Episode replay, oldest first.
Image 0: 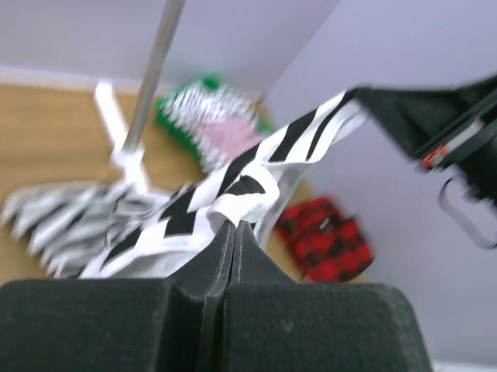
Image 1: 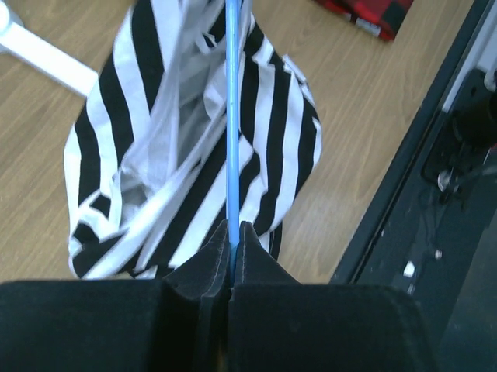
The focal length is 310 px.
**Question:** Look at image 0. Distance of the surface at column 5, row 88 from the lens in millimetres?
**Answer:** 553

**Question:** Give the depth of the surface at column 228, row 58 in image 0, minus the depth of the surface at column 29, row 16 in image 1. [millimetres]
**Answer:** 435

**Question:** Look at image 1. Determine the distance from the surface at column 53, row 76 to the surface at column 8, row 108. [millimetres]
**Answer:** 66

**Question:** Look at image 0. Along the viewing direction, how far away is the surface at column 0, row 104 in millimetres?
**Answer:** 532

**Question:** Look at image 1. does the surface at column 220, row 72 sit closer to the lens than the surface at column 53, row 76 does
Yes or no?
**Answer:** Yes

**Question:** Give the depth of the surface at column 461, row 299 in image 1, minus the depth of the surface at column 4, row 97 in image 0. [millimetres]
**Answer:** -165

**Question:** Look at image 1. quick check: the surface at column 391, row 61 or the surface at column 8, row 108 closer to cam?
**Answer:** surface at column 8, row 108

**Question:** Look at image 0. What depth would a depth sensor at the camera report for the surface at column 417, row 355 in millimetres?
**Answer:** 29

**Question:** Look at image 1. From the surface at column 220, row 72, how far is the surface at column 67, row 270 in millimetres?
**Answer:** 265

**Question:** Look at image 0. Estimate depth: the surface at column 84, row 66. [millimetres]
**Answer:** 640

